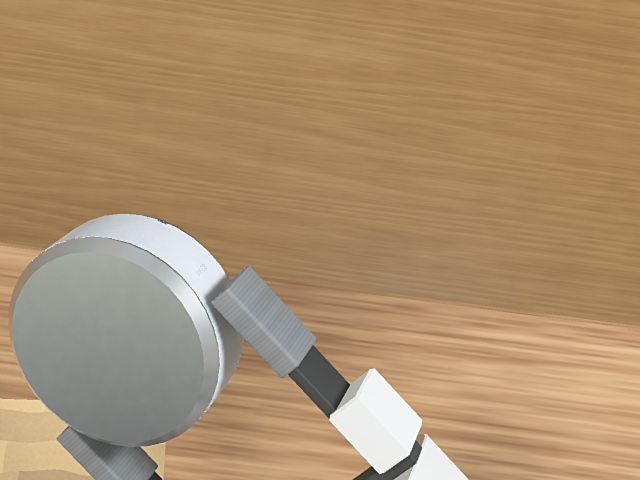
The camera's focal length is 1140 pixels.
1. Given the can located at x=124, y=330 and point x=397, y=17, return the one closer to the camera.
The can located at x=124, y=330.
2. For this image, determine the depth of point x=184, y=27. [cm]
Roughly 151.4 cm.
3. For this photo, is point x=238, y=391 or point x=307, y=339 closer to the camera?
Point x=307, y=339.
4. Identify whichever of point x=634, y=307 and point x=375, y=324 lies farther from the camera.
Point x=634, y=307.
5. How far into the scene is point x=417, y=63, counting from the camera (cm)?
Roughly 152.2 cm.
